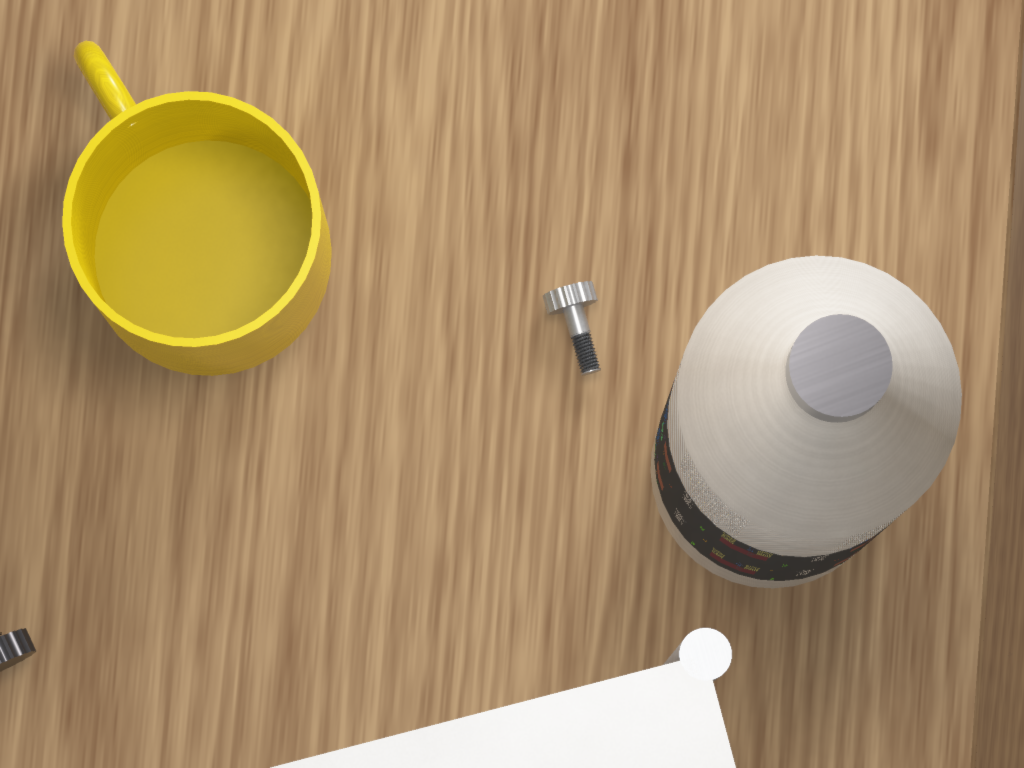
From the camera, how far is the bottle seen at (803,420)? Round it. Spell it out. -> One hundred seventeen centimetres.
Now find how far the mug seen at (195,227) is from the bolt seen at (576,320). Round it. Spell it out. -> Fifteen centimetres.
I'm checking: the mug seen at (195,227) further than 200 centimetres from the camera? (Y/N) -> N.
what depth is the bolt seen at (576,320) at
Round it. Spell it out. -> One hundred forty-five centimetres.
Guess how far the surface at (727,359) is from the lens. Round it. Spell it out. -> One hundred twenty centimetres.
